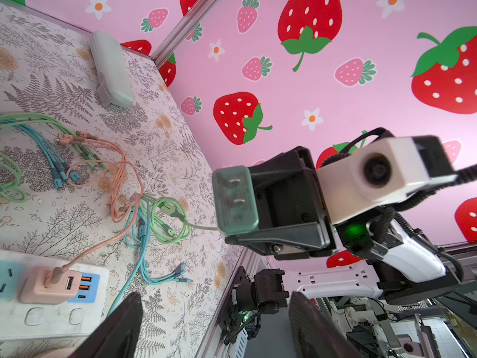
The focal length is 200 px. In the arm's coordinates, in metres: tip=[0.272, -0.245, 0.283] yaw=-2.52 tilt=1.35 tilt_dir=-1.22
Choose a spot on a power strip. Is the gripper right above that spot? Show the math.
Power strip: pixel (32, 322)
Going straight down, the gripper lands at: (27, 356)
Gap right in the image ≈ -0.018 m (as if seen from straight overhead; perspective puts the point's pixel right of the landing spot)
Gap up in the image ≈ 0.025 m
Image right, in the arm's axes = (cos(yaw), sin(yaw)) = (cos(-2.52), sin(-2.52)) = (-0.813, -0.582)
Image up, in the arm's axes = (-sin(yaw), cos(yaw)) = (0.582, -0.813)
Move = gap right × image right + gap up × image up = -0.018 × (-0.813, -0.582) + 0.025 × (0.582, -0.813) = (0.029, -0.010) m
Target = tip + move = (0.272, -0.245) + (0.029, -0.010) = (0.301, -0.255) m
Length of the move = √(0.029² + (-0.010)²) = 0.031 m
Lined up (within 0.02 m)? 0.031 ≥ 0.02, so no
